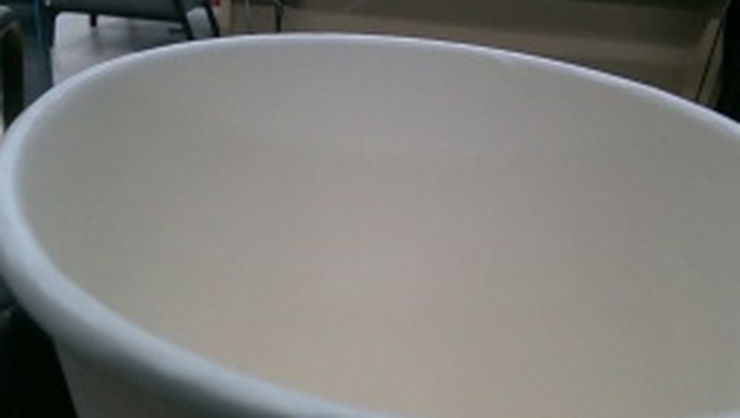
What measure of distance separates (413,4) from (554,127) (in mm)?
1474

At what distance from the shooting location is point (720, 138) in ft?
0.29

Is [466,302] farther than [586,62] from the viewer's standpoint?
No

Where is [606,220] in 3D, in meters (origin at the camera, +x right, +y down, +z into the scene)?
(0.037, 0.002, 0.102)

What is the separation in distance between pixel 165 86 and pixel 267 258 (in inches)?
1.36

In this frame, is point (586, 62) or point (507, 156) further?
point (586, 62)

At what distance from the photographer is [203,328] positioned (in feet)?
0.32

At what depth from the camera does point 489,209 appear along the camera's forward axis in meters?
0.11

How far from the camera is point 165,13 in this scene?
10.417 ft

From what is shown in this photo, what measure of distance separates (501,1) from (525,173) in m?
1.51

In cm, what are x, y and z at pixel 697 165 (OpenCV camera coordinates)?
(4.5, -0.6, 9.0)

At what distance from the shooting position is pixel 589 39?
61.21 inches

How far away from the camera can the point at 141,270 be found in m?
0.09

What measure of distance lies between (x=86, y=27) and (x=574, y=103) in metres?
3.99

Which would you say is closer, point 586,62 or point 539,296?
point 539,296

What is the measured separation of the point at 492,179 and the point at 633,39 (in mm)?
1620

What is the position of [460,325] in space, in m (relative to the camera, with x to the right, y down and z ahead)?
(0.016, 0.021, 0.117)

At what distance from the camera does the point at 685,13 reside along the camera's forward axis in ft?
5.02

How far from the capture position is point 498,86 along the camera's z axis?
11.1 cm

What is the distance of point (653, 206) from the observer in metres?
0.10
